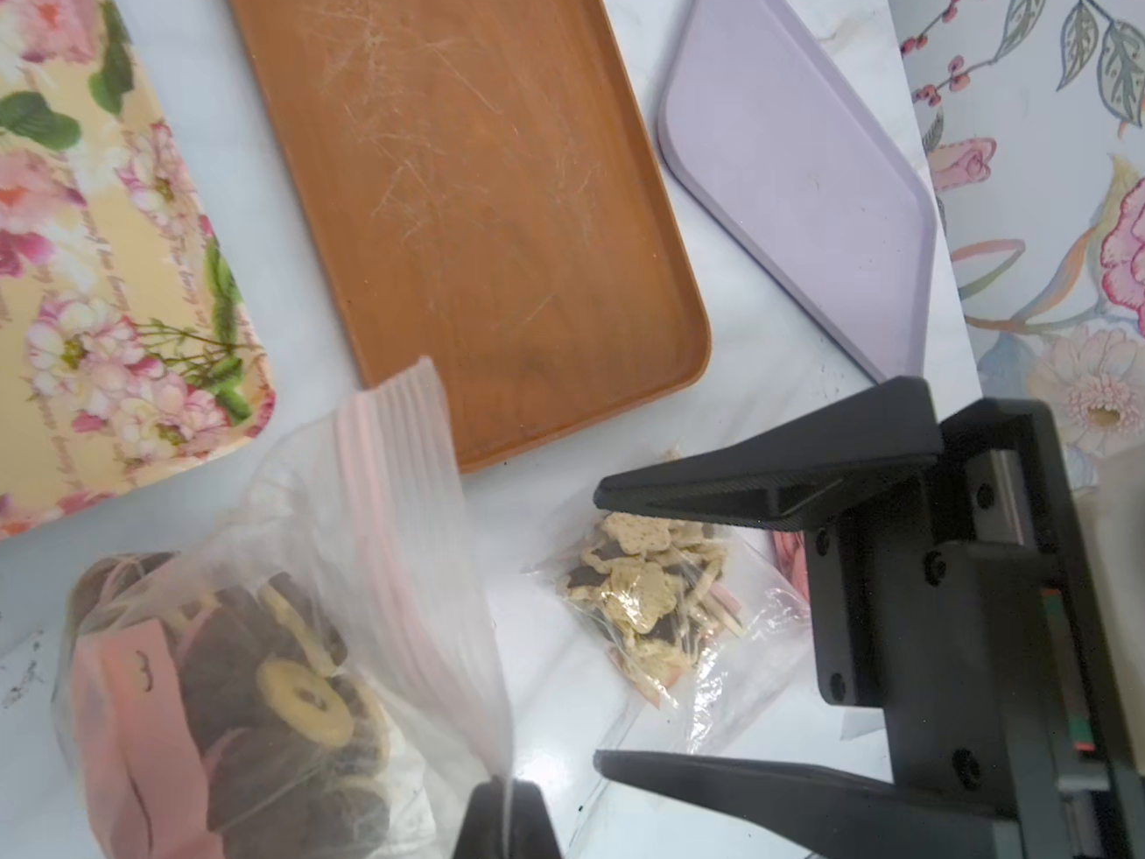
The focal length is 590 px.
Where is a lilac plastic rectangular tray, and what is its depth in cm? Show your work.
Location: (777, 146)
Opposite edges: (684, 28), (925, 337)
Apparent size = sqrt((925 - 684)^2 + (337 - 28)^2) = 392 px
Physical size: about 31.0 cm
Depth = focal length * physical size / apparent size = 590 * 31.0 / 392 = 46.7 cm
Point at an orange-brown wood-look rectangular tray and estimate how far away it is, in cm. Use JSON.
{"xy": [445, 88], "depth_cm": 29.4}
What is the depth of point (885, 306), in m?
0.490
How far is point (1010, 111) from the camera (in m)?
0.594
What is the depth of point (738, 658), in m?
0.345
